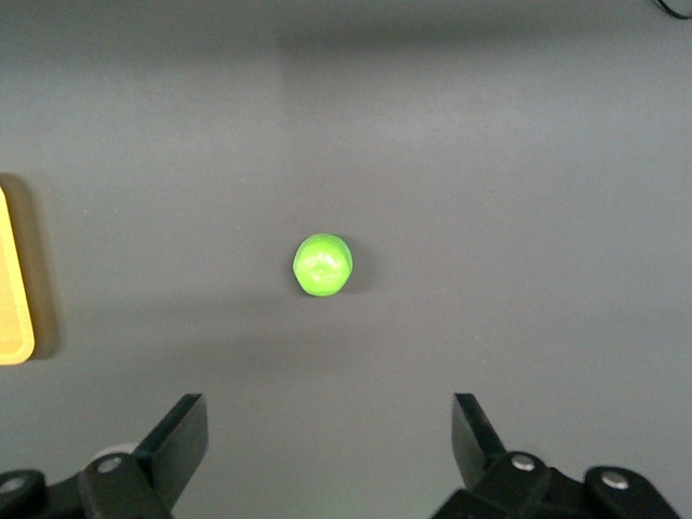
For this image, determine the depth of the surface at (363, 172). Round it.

54 cm

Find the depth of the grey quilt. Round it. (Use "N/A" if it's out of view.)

N/A

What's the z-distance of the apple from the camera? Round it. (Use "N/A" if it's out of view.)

50 cm

